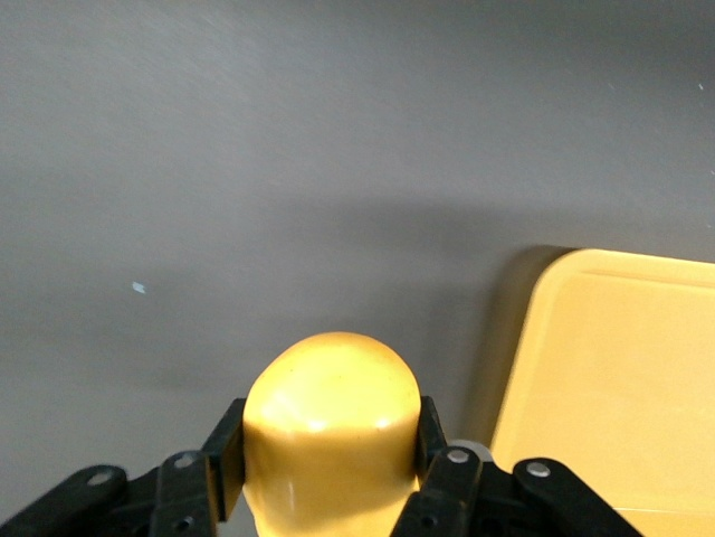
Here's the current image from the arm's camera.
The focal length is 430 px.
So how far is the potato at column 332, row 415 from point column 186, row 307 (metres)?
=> ~0.213 metres
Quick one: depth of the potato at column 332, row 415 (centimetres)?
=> ~13.3 centimetres
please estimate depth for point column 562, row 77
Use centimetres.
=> ~27.8 centimetres
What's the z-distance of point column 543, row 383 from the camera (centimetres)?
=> ~33.8 centimetres
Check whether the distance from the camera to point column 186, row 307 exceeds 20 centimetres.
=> Yep
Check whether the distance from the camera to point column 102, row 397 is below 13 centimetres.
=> Nope
